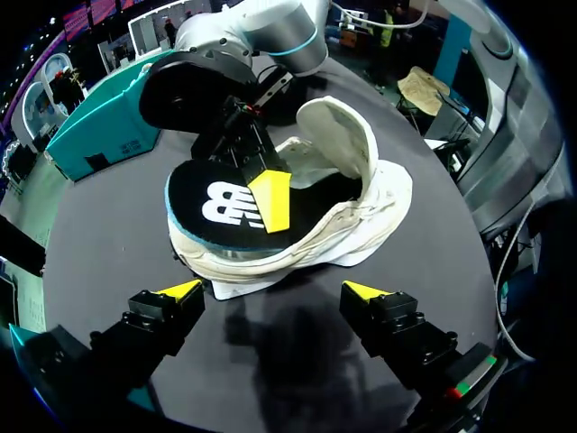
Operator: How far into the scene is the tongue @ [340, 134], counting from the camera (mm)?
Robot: Looks like 116mm.
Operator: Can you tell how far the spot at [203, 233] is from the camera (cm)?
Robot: 8.6cm, roughly.
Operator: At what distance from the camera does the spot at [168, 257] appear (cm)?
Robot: About 20.7cm from the camera.
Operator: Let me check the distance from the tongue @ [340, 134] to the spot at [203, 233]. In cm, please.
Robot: I get 10.4cm.
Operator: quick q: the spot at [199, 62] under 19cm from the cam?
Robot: Yes
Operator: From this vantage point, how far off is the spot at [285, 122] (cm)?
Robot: Looks like 33.6cm.
